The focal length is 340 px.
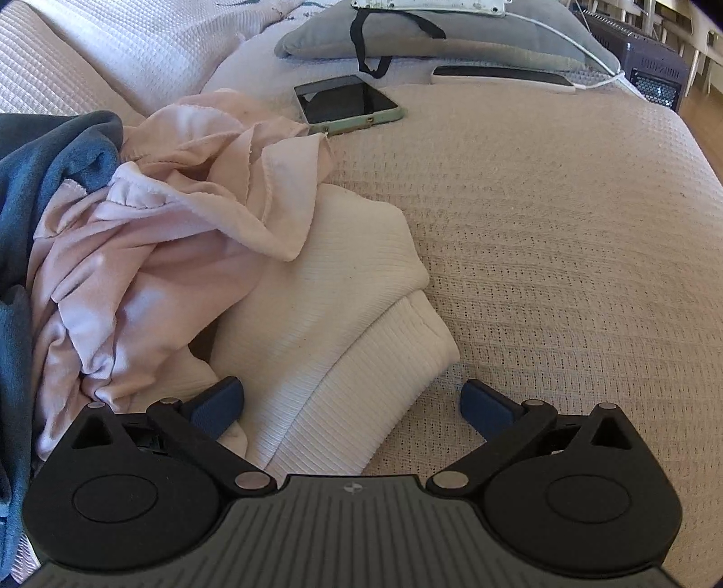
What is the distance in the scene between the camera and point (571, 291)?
0.454ft

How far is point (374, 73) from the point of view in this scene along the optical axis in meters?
0.31

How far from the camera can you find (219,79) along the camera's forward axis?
13.99 inches

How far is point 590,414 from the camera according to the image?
7.7cm

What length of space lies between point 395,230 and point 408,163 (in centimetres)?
7.6

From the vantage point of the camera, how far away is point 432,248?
163mm

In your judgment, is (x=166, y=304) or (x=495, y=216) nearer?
(x=166, y=304)

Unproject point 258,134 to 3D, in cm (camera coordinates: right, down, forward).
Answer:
(-4.9, -9.1, 15.8)

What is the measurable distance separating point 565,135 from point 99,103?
0.43 meters

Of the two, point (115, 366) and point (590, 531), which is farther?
point (115, 366)

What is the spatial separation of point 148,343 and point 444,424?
121 mm

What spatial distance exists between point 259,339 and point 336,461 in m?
0.06

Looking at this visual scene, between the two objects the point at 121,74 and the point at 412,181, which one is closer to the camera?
the point at 412,181

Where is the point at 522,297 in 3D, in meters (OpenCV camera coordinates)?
(0.079, -0.004, 0.143)

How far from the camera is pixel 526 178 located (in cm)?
17.4

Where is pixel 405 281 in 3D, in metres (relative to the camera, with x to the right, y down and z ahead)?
(0.022, -0.010, 0.139)

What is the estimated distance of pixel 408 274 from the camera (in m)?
0.14

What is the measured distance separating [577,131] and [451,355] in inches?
8.16

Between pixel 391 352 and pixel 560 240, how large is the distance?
110 mm

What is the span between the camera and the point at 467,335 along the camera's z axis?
142mm

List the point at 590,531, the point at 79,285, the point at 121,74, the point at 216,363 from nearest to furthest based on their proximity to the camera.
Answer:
1. the point at 590,531
2. the point at 79,285
3. the point at 216,363
4. the point at 121,74

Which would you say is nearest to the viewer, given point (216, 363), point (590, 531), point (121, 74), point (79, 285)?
point (590, 531)

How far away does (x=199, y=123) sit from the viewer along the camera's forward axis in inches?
5.76
